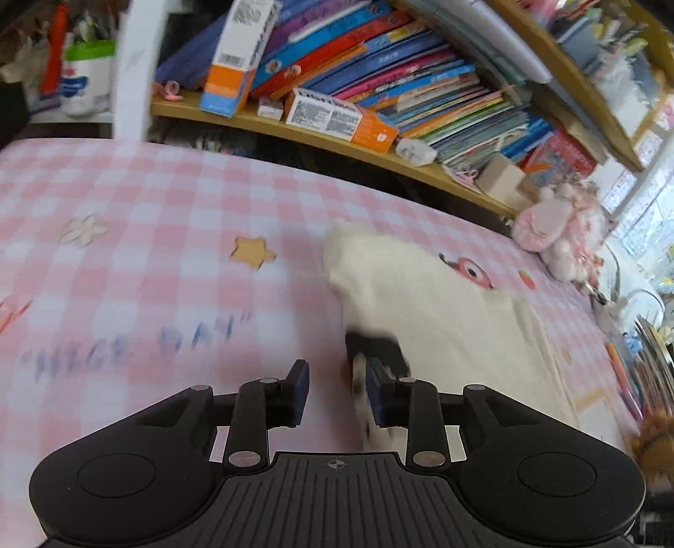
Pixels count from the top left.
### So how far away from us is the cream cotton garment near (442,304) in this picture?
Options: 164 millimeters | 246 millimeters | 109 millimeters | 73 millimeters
246 millimeters

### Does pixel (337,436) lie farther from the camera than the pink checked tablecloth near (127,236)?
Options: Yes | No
No

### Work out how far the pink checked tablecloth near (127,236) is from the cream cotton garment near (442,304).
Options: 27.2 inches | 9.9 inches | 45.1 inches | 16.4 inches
9.9 inches

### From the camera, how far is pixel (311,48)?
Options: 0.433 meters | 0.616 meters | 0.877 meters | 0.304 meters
0.304 meters

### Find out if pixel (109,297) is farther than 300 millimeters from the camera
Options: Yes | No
No

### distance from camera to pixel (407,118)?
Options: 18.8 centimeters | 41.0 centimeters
41.0 centimeters

